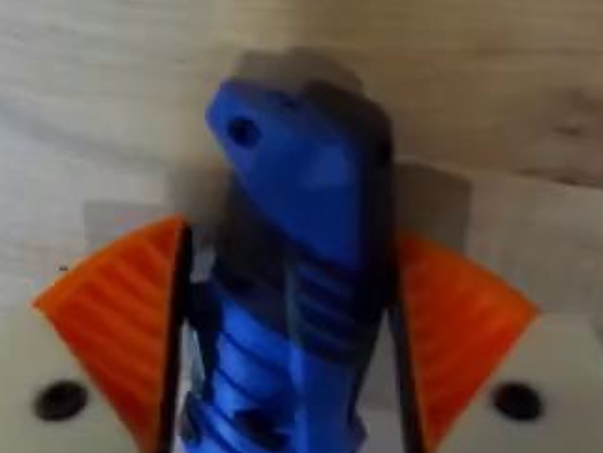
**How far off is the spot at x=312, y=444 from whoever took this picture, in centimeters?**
19.8

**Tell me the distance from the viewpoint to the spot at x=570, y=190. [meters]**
0.200

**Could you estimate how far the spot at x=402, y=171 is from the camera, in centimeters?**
19.4

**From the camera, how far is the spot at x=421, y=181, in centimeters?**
19.6

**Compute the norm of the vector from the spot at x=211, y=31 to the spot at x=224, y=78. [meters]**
0.012

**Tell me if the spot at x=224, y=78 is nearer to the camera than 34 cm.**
yes

